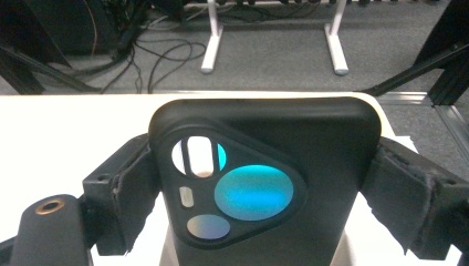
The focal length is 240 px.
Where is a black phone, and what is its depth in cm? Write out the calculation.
Position in the image: (260, 188)
Opposite edges: (160, 182), (362, 180)
Size in the image = √((362 - 160)² + (182 - 180)²) = 202 px
Real size ≈ 7.2 cm
Distance from the camera = focal length · real size / size in the image = 240 · 7.2 / 202 = 8.6 cm
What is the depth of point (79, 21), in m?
1.210
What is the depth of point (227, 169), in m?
0.082
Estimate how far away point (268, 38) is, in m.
1.587
